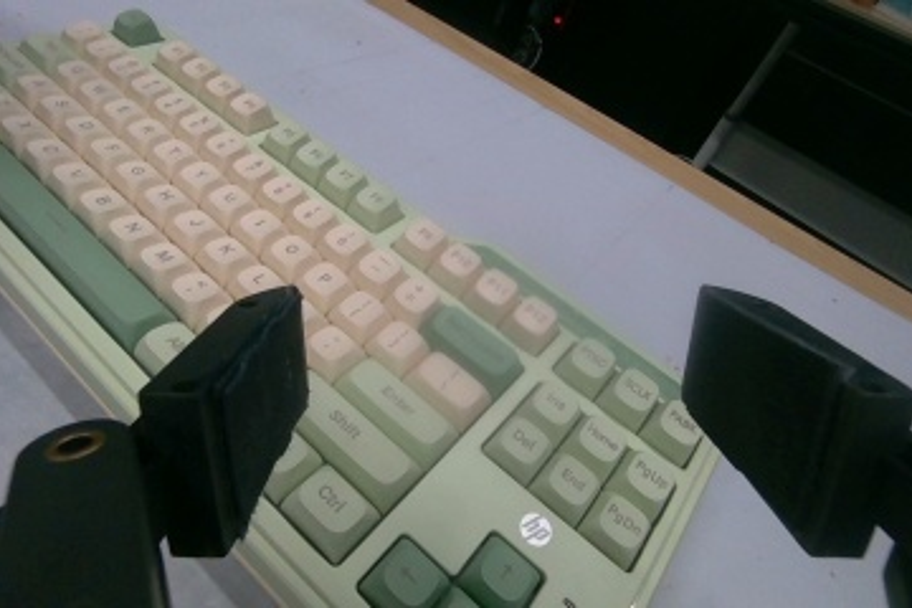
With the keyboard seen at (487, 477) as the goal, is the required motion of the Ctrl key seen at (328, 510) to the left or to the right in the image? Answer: Right.
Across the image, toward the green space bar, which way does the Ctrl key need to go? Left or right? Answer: Left.
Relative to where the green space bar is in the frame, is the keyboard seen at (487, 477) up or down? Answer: Down.
